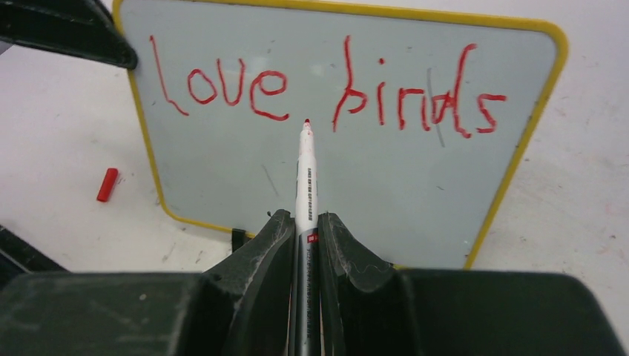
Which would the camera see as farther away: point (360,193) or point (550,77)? Point (360,193)
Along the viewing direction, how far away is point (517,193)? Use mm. 342 millimetres
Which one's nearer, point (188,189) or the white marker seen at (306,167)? The white marker seen at (306,167)
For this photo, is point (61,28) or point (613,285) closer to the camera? Point (61,28)
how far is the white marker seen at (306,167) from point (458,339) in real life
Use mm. 135 millimetres
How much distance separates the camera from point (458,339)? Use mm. 29 millimetres
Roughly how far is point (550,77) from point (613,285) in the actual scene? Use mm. 237 millimetres
